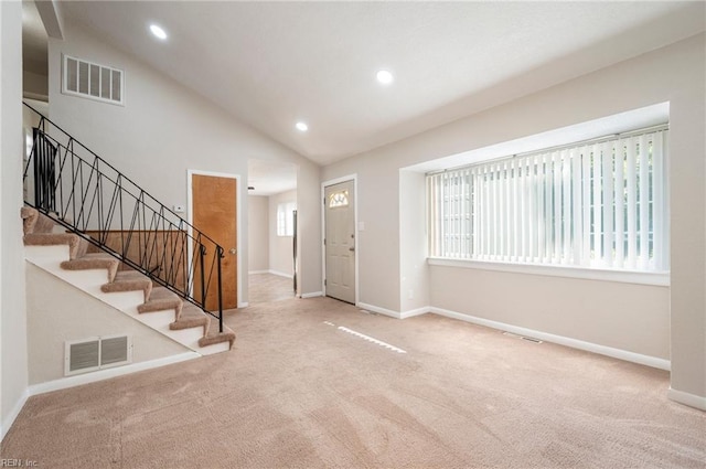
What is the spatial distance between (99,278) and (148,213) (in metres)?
1.95

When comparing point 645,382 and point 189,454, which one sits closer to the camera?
point 189,454

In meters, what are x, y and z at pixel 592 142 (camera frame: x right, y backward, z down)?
(2.40, -3.12, -0.91)

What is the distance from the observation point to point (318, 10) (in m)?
2.72

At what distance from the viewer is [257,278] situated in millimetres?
8516

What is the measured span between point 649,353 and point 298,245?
16.1 ft

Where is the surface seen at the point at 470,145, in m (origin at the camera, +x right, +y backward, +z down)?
(1.33, -3.54, -1.01)

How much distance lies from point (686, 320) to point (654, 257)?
80cm

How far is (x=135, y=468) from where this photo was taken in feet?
5.37

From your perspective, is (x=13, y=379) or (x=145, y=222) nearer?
(x=13, y=379)

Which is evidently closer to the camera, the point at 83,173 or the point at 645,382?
the point at 645,382

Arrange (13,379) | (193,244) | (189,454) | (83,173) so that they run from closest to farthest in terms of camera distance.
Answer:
(189,454) < (13,379) < (83,173) < (193,244)

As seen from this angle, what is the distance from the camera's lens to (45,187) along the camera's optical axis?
3.26 m

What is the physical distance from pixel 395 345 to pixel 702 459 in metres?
2.21

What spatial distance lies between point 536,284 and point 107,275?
4.29m

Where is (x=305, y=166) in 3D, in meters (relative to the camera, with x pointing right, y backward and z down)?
(-0.90, -5.86, -1.28)

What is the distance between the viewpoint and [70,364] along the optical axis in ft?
8.23

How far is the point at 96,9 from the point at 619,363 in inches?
257

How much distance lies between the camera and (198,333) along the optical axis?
3066 mm

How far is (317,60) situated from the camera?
3303 mm

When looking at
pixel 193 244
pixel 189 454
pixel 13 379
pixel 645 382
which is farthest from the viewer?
pixel 193 244

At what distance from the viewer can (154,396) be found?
2.34 m

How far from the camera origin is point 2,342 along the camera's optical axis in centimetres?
193
